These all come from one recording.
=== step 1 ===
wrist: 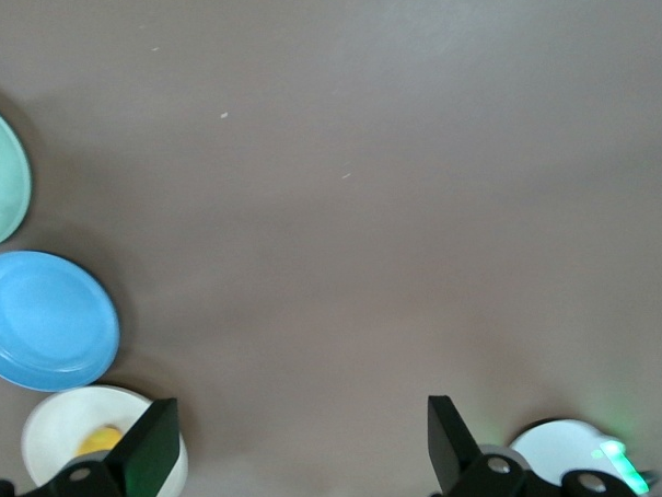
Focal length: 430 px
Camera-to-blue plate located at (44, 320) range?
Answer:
The depth is 21.9 inches.
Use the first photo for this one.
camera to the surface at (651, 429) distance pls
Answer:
Around 24.9 inches.
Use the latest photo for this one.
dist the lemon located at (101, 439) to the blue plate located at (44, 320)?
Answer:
7.0 inches or so.
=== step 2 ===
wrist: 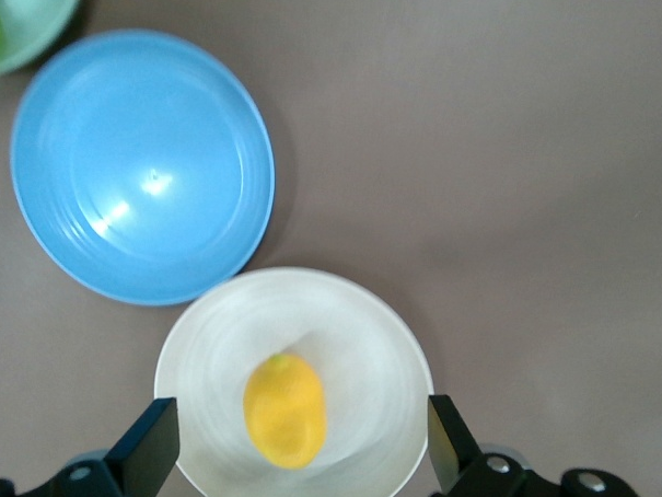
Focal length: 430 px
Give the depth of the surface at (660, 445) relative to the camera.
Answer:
14.3 inches or so.
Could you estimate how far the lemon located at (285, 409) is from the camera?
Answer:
Its depth is about 11.8 inches.
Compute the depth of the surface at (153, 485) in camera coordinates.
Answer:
5.0 inches, roughly.
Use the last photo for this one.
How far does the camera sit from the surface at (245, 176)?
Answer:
The depth is 12.6 inches.
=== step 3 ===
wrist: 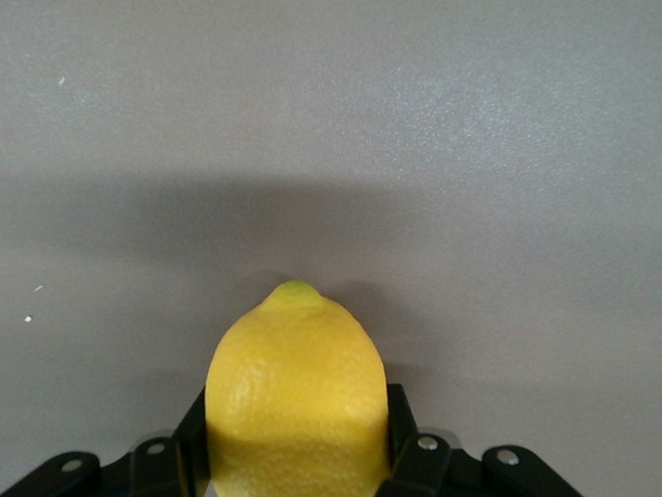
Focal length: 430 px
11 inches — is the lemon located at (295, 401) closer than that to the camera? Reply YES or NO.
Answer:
YES
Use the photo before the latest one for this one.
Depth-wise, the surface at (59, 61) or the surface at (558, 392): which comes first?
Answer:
That's the surface at (59, 61).
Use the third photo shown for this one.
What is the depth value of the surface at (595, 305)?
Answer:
Looks like 6.4 inches.
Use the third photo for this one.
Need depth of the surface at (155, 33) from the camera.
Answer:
About 6.1 inches from the camera.
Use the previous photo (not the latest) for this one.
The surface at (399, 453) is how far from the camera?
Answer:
The camera is 12.9 inches from the surface at (399, 453).
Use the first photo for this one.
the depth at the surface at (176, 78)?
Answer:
The surface at (176, 78) sits about 18.9 inches away.
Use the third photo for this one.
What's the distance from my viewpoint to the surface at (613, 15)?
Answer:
The surface at (613, 15) sits about 5.6 inches away.
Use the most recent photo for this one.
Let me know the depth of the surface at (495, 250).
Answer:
It's roughly 6.3 inches from the lens.
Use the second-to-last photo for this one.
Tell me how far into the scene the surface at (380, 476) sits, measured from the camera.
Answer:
That's 13.1 inches.
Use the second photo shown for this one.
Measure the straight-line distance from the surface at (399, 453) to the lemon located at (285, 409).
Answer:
roughly 4.0 inches
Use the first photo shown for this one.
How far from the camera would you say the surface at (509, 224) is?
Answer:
21.0 inches or so.
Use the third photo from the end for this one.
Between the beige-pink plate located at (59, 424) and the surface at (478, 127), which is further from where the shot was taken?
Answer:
The beige-pink plate located at (59, 424) is further away.
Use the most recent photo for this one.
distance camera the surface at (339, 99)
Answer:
Maybe 6.1 inches.
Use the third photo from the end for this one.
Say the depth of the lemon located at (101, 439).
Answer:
The camera is 22.2 inches from the lemon located at (101, 439).
